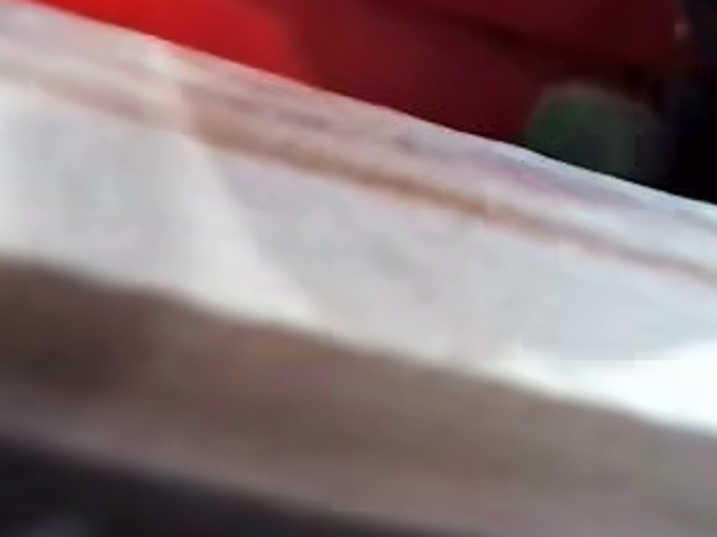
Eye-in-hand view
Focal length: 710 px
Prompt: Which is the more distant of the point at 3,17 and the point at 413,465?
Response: The point at 3,17.

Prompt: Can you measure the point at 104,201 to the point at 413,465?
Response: ~0.030 m.

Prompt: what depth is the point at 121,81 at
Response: ~0.067 m.

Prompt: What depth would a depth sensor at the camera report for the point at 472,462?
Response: ~0.050 m.

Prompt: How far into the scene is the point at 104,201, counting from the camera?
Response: ~0.058 m.

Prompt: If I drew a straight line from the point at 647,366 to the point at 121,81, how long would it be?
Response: ~0.052 m.

